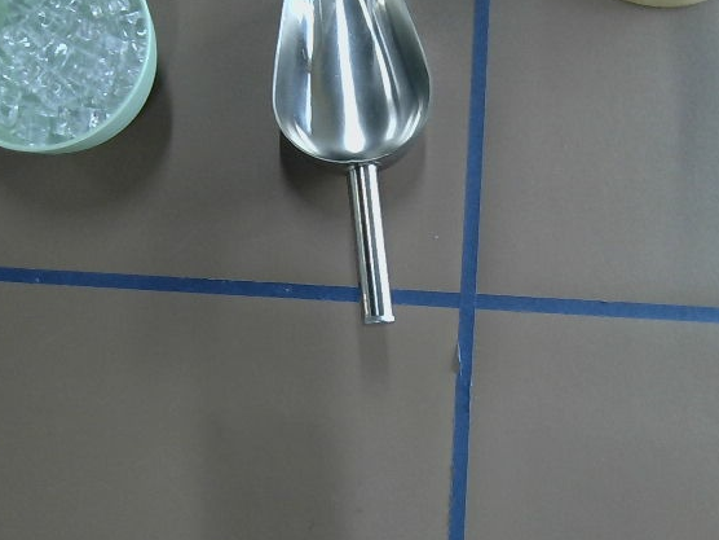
The range from the camera to the spot at (124, 213) is 403 millimetres.
From the lens, the spot at (393, 144) is about 367 millimetres away.
Taking depth into account, the spot at (357, 121) and the spot at (51, 183) are 213 millimetres apart.
Measured from the camera, the spot at (357, 121) is 376 millimetres away.
The camera's distance to the spot at (661, 364) comes out to 384 millimetres.
The distance from the camera to the spot at (226, 122) is 405 millimetres.
Between the spot at (661, 364) and the spot at (226, 122), the distance is 327 millimetres.
